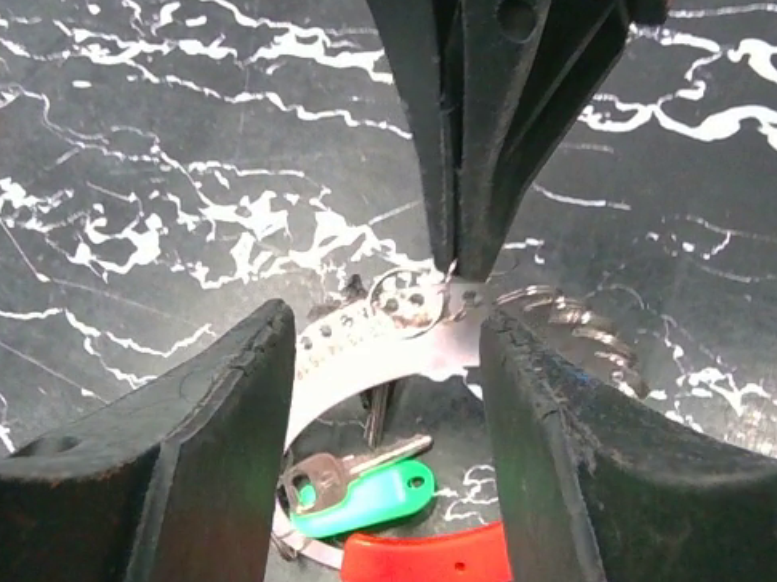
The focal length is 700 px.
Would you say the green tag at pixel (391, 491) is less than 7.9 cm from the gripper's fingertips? nope
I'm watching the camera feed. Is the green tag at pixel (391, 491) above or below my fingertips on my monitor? below
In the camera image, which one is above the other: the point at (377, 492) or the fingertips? the fingertips
